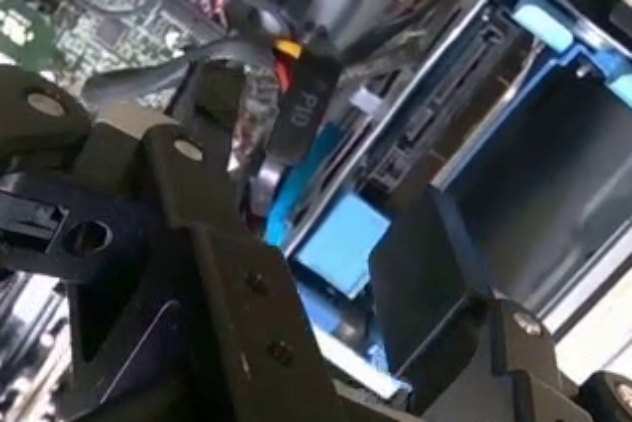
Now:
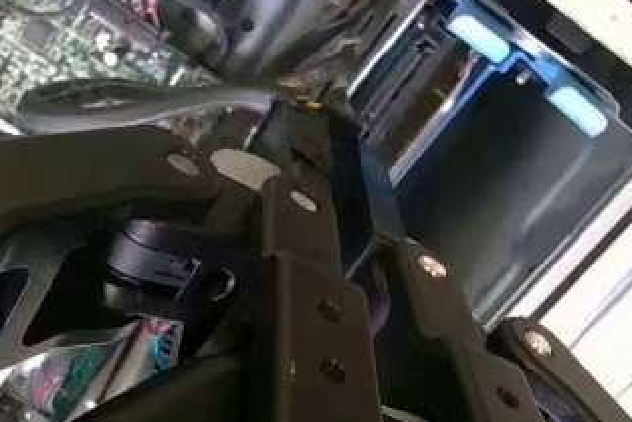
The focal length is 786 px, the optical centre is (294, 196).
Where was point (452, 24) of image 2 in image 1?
[517, 15]
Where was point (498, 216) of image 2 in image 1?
[555, 209]
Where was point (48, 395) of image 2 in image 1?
hidden
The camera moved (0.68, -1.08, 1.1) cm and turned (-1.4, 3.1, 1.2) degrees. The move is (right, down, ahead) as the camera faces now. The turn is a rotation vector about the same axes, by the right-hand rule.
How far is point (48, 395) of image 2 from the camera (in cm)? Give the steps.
Match in image 1: hidden, so can't triangulate
Estimated depth ≈ 31.3 cm
